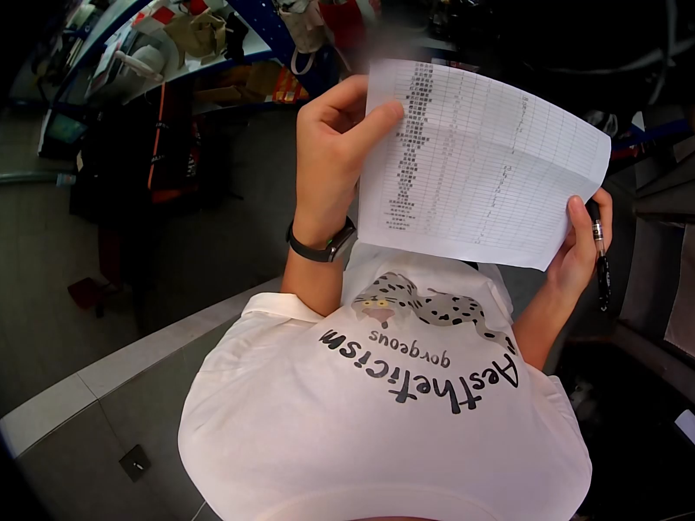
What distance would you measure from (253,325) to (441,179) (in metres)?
0.222

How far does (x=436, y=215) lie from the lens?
21.5 centimetres

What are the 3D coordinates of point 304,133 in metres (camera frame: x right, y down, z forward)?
(-0.031, -0.087, 0.167)

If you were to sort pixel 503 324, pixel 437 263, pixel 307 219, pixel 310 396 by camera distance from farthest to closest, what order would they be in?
pixel 437 263, pixel 503 324, pixel 307 219, pixel 310 396

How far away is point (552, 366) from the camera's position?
1253 millimetres

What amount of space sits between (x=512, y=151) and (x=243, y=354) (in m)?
0.281

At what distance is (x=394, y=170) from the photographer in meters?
0.196

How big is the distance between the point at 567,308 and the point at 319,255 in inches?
10.92

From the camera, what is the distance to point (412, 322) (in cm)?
26.1

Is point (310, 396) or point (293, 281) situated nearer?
point (310, 396)

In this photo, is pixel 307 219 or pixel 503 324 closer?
pixel 307 219

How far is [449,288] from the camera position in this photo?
35.2cm

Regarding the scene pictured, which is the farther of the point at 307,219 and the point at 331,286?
the point at 331,286

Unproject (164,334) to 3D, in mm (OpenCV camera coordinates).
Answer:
(-577, 222, 662)

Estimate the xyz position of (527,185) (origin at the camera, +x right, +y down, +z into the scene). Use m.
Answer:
(0.145, -0.063, 0.176)

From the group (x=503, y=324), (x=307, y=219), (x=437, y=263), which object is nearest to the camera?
(x=307, y=219)

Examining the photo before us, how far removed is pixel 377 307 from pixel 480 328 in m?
0.123

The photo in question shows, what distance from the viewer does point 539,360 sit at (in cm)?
28.0

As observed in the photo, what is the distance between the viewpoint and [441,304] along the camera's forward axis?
31.1cm

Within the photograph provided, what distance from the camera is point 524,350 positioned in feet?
0.962

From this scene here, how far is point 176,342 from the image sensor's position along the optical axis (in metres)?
0.607

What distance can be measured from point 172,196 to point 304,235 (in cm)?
141.7

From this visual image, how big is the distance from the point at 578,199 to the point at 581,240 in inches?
1.49
